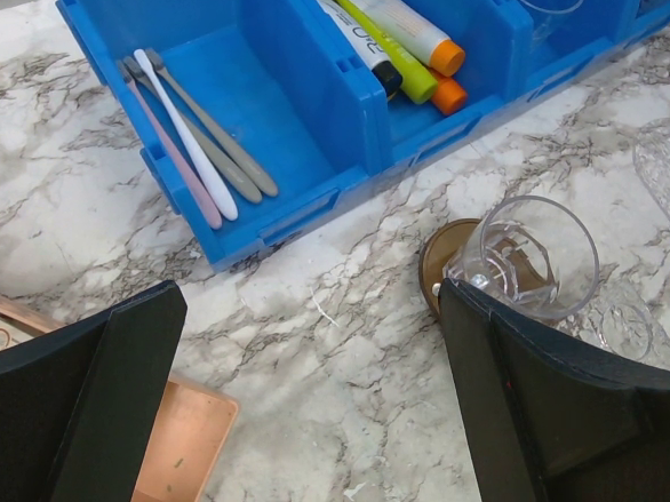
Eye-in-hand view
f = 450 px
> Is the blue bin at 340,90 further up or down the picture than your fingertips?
Up
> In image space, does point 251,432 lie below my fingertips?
Yes
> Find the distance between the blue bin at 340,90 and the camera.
12.9 in
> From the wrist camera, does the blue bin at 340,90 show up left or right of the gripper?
Right
